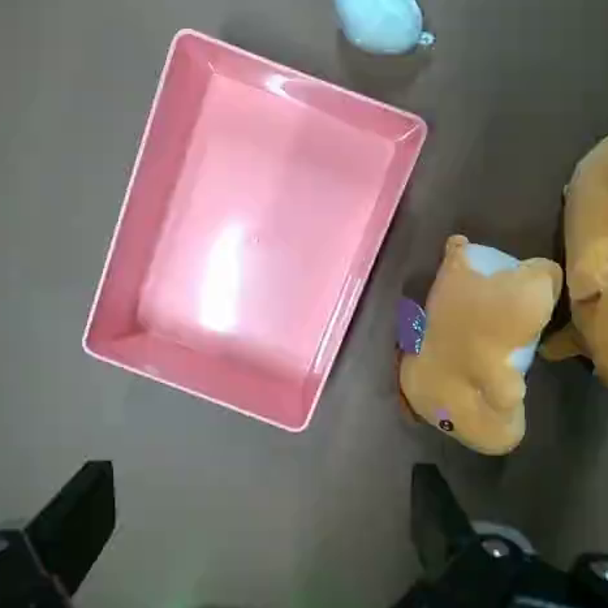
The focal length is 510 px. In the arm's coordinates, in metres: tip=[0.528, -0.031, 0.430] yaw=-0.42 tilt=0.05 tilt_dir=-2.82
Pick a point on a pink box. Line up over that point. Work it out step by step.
Pink box: pixel (271, 172)
Spot straight below the gripper: (304, 291)
Gap right in the picture ≈ -0.036 m
Gap up in the picture ≈ 0.133 m
Picture right, in the arm's axes = (cos(yaw), sin(yaw)) = (cos(-0.42), sin(-0.42)) = (0.913, -0.408)
Picture up, in the arm's axes = (-sin(yaw), cos(yaw)) = (0.408, 0.913)
Move = gap right × picture right + gap up × picture up = -0.036 × (0.913, -0.408) + 0.133 × (0.408, 0.913) = (0.021, 0.136) m
Goal = tip + move = (0.528, -0.031) + (0.021, 0.136) = (0.549, 0.105) m
Distance to move = √(0.021² + 0.136²) = 0.138 m
Lined up already (within 0.02 m)? 0.138 ≥ 0.02, so no
